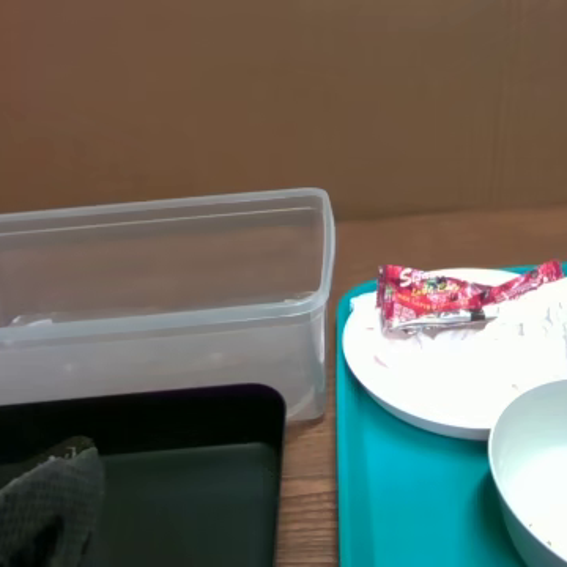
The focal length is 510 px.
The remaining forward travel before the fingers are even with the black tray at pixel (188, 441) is 169 mm.
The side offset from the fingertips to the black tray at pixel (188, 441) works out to 99 mm left.
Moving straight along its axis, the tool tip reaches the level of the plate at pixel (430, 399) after 182 mm.
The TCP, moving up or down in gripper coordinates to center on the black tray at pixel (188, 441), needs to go 153 mm down.
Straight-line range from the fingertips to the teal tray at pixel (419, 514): 197 mm.
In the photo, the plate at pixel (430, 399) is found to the right of the gripper.
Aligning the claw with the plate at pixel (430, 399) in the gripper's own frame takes 50 mm right and 130 mm down.
